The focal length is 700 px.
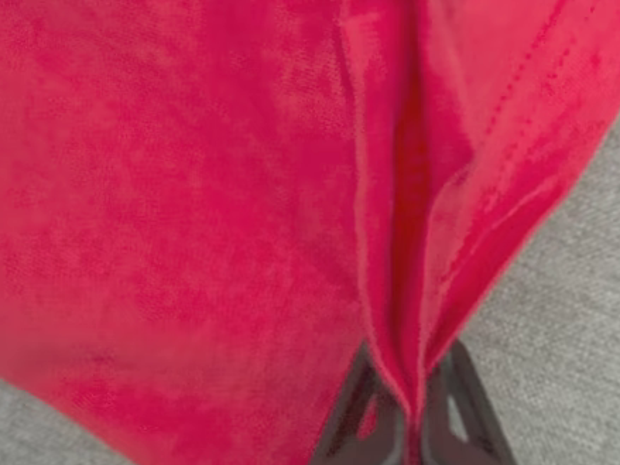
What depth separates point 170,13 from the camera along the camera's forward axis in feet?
0.426

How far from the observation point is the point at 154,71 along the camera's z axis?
0.132 meters

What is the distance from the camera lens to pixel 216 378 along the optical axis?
0.125 metres

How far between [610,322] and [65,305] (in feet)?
0.319

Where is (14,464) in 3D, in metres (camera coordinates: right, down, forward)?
(-0.057, 0.045, 0.136)

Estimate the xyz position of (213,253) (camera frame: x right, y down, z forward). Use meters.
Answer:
(-0.017, 0.004, 0.127)

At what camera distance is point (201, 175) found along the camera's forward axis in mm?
129

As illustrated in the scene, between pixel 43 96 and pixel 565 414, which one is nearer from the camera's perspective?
pixel 565 414

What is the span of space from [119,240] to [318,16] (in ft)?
0.175

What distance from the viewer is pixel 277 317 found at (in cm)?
12.4

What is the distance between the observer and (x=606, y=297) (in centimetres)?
11.5

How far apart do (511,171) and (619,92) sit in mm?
23

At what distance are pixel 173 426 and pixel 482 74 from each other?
0.082m

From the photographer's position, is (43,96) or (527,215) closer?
(527,215)

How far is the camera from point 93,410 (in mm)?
129

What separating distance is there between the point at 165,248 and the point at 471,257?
0.055 metres

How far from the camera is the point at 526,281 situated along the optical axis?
0.388 ft

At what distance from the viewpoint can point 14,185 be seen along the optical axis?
135 mm

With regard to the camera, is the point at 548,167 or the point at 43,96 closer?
the point at 548,167

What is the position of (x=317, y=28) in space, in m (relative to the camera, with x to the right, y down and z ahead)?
(0.001, -0.035, 0.123)

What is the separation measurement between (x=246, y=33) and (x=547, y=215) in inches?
2.41
